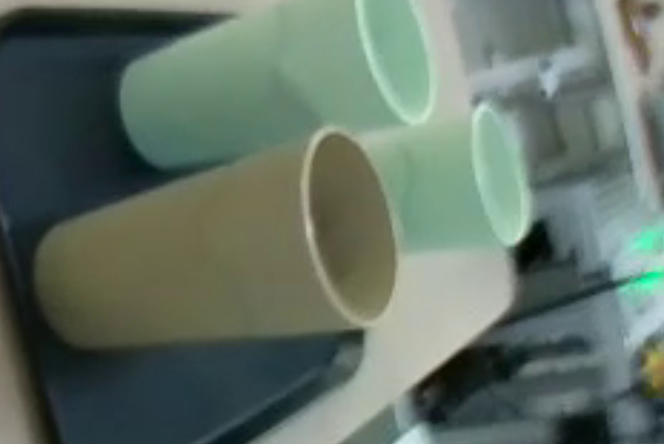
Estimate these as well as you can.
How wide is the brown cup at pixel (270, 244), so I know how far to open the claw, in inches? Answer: Looks like 2.8 in.
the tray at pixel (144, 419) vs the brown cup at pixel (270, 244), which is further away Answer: It would be the tray.
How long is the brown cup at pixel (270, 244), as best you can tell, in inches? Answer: around 6.5 in
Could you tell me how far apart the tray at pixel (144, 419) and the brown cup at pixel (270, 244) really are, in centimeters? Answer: Straight line: 17.1 cm.
